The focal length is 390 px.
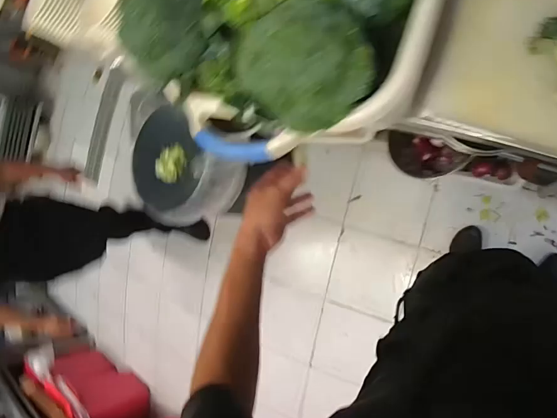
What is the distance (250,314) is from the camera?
46.2cm

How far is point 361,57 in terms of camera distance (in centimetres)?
30.6

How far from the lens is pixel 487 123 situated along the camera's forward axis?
43.5 centimetres

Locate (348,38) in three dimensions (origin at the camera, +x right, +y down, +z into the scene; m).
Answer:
(0.051, -0.144, 0.300)

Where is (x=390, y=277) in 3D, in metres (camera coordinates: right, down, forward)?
(0.398, 0.249, 1.333)

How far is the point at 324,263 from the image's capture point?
4.785 ft

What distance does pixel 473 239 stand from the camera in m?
1.19

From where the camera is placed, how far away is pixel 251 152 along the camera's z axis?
39.8 centimetres

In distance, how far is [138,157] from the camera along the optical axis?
1200 mm

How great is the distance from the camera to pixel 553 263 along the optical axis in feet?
3.26

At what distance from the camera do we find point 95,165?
2.27m

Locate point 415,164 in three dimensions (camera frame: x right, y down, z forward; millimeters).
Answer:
(356, -120, 966)
